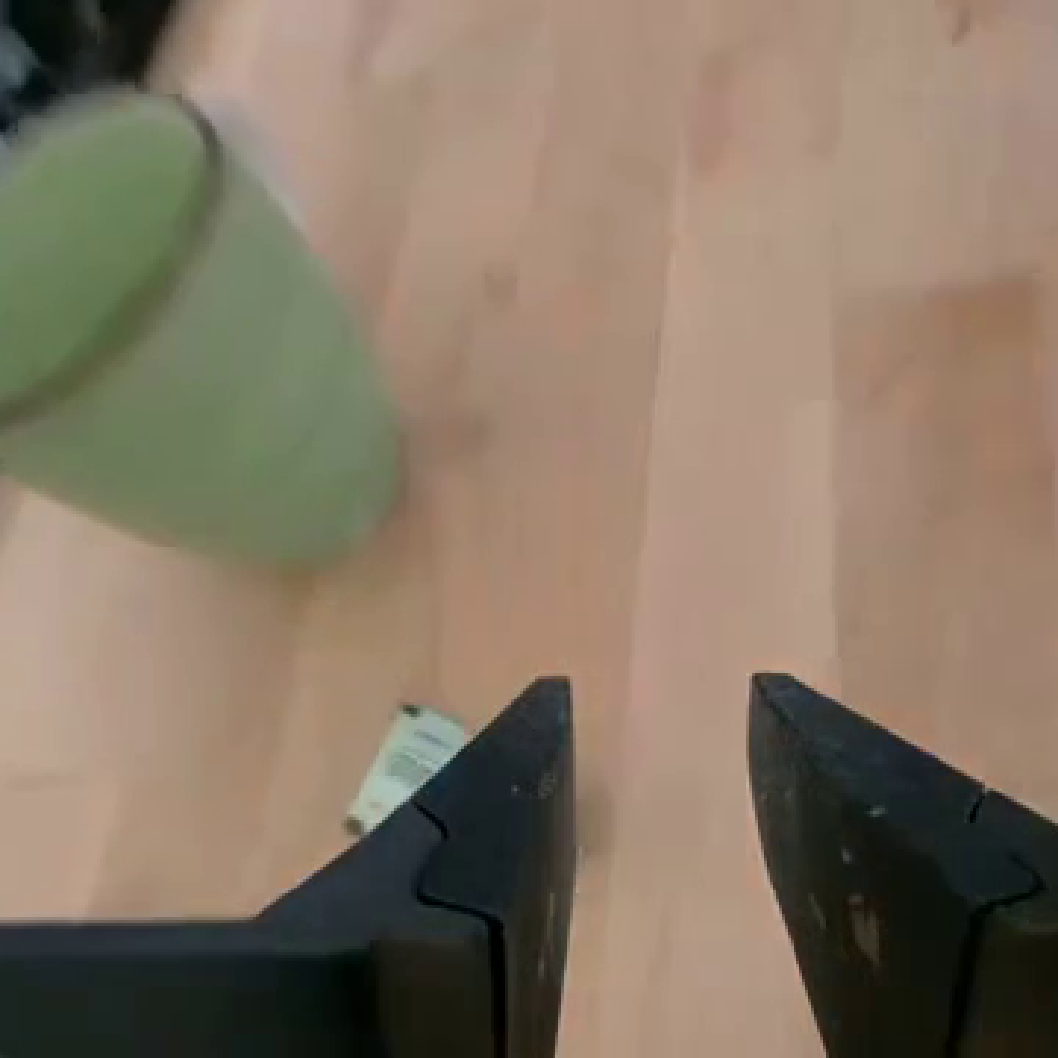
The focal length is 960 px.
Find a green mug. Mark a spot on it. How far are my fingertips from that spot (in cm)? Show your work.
Where the fingertips would meet: pixel (654, 705), depth ≈ 11.0 cm
Green mug: pixel (130, 354), depth ≈ 17.4 cm
Ahead = object depth - fingertip depth = 17.4 - 11.0 = 6.4 cm
Right of the fingertips ≈ -9.0 cm
Down from the fingertips ≈ -5.3 cm
Distance = √(ahead² + right² + down²) = √(6.4² + (-9.0)² + (-5.3)²) = 12.2 cm
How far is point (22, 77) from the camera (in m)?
1.391
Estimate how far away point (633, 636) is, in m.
0.225
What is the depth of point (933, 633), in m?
0.201
